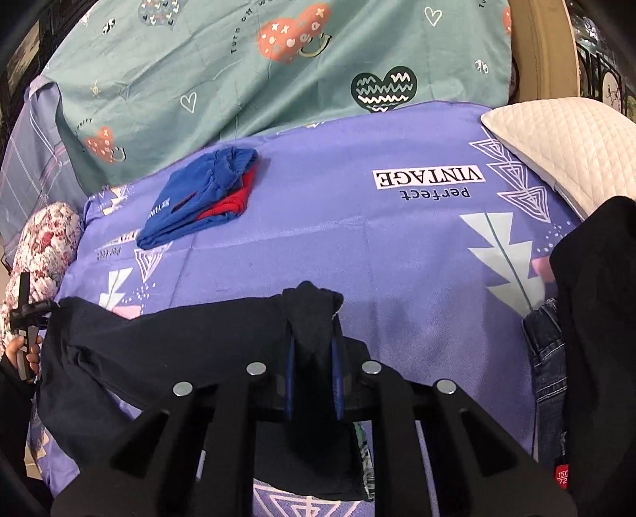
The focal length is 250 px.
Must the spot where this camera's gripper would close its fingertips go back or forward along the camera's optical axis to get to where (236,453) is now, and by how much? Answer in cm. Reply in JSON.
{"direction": "back", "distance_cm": 8.6}

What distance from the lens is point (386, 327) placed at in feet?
0.653

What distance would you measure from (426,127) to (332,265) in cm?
31.0

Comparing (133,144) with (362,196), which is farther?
(133,144)

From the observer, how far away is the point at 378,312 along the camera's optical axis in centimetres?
21.1

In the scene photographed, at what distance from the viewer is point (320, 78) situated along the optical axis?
0.388m

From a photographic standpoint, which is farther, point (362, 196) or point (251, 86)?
point (251, 86)

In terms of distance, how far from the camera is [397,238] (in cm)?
25.8

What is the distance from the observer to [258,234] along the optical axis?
310 millimetres

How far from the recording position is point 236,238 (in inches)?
12.41

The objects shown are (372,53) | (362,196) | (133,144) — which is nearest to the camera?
(362,196)

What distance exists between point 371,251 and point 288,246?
0.316 feet

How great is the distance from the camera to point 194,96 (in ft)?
1.304

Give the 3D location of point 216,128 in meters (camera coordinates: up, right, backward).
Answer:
(0.289, -0.217, -0.453)

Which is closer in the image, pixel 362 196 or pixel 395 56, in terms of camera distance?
pixel 362 196

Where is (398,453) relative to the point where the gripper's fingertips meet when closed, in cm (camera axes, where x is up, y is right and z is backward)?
(-1.1, 1.9, 8.6)

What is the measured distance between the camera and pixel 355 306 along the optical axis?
0.723 ft

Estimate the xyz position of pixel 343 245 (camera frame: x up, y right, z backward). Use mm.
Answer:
(15, 31, -268)

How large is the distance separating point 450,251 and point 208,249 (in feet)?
0.994

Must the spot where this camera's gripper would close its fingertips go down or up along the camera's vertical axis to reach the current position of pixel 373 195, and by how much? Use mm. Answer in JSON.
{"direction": "up", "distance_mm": 118}

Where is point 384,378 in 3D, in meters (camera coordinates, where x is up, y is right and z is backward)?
(-0.041, 0.024, -0.074)

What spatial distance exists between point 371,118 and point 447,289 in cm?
33.2

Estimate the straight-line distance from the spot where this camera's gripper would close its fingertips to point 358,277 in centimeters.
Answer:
11.9

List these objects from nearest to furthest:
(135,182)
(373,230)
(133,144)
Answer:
1. (373,230)
2. (133,144)
3. (135,182)

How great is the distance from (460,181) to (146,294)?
19.08 inches

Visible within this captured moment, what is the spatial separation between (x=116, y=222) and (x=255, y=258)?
0.470 metres

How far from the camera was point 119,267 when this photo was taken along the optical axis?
0.360 m
